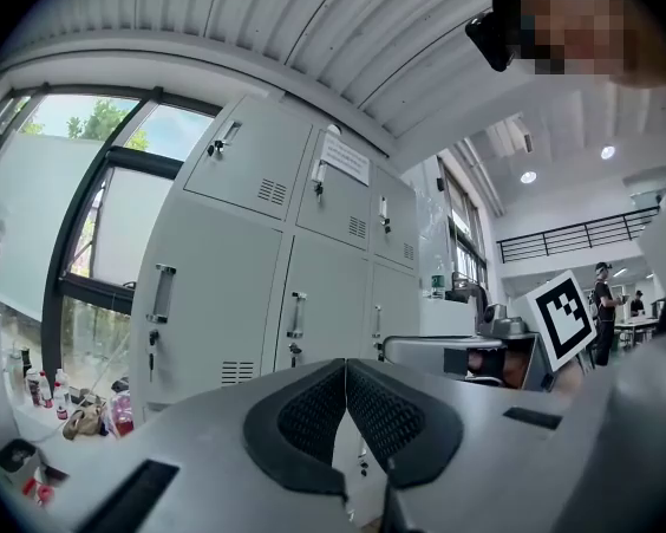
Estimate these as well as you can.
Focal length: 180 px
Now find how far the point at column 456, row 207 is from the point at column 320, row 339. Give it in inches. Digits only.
181.0
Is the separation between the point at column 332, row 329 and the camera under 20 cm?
no
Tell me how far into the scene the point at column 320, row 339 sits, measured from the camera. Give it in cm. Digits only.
44.5
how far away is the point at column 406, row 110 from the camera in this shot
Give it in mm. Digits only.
1261
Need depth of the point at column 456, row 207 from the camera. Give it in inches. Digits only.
141.7
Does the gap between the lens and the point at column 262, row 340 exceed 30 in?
no
